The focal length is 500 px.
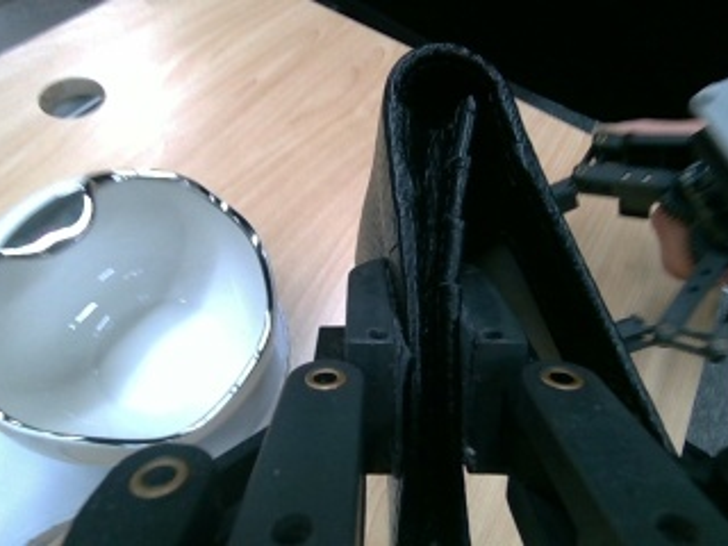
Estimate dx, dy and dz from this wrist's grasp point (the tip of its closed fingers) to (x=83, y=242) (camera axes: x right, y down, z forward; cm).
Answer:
(-14.2, -2.2, 11.8)

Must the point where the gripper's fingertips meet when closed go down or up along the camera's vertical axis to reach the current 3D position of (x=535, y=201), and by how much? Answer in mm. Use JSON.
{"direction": "up", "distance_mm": 22}

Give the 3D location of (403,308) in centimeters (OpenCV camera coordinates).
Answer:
(0.7, 0.6, 8.6)

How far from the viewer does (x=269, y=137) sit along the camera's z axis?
40.1 cm

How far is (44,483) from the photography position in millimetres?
242

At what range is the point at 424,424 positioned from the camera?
0.271ft

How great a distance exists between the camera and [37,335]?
0.227m

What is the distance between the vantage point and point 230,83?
1.412 feet

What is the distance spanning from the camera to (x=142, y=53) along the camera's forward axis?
0.438 meters

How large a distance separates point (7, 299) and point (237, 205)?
0.590 ft

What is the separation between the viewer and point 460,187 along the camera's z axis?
96 mm

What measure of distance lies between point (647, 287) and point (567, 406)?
34.9cm

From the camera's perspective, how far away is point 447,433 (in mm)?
80

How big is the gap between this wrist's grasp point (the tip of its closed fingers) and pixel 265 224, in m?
0.258

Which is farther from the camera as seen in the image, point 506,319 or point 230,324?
point 230,324

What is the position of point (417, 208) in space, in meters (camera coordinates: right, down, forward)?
(0.011, -0.013, 0.097)

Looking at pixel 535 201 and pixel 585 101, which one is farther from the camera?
pixel 585 101

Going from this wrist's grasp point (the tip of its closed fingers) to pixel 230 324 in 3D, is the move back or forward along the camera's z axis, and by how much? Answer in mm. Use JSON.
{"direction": "forward", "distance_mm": 172}

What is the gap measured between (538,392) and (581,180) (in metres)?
0.242

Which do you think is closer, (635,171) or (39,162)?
(635,171)

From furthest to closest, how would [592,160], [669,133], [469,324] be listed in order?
[592,160], [669,133], [469,324]

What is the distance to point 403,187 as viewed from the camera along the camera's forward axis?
95mm

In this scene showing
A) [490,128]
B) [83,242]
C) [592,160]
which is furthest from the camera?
[592,160]

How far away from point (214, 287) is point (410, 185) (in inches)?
8.47

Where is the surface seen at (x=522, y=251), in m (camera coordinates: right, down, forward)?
(0.035, -0.005, 0.108)

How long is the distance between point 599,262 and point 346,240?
19.1 cm
